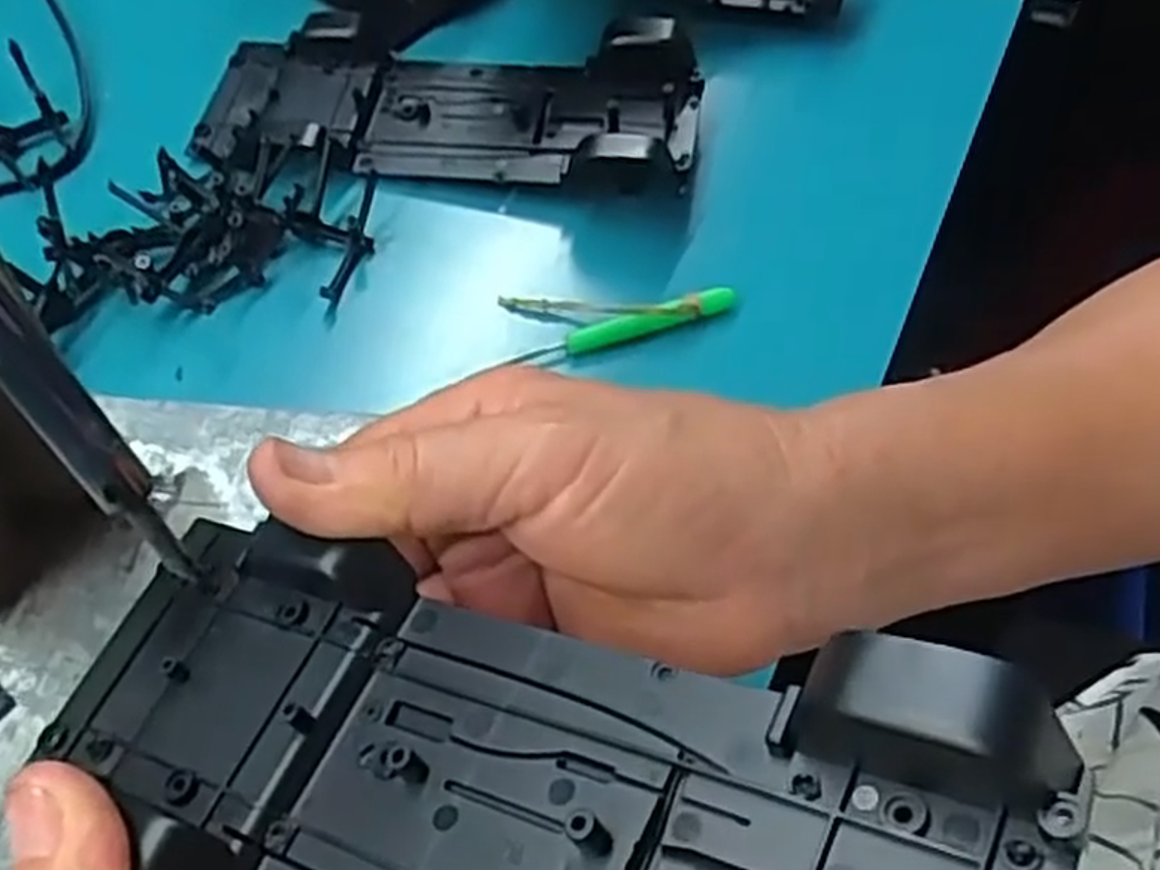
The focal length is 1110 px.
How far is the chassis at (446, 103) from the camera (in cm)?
42.8
